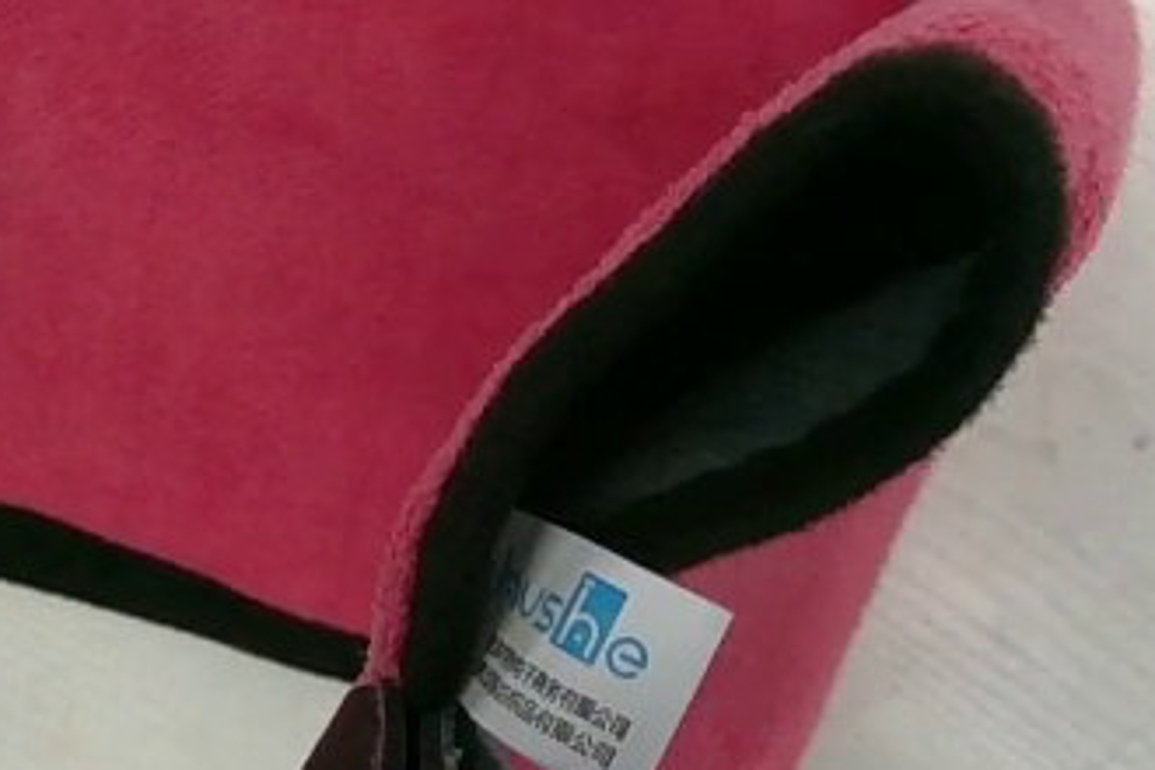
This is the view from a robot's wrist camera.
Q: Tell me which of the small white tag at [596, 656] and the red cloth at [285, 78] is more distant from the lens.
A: the red cloth
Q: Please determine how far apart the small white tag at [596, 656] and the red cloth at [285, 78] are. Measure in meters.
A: ~0.131 m
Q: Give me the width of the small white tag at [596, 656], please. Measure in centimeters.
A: ~1.9 cm
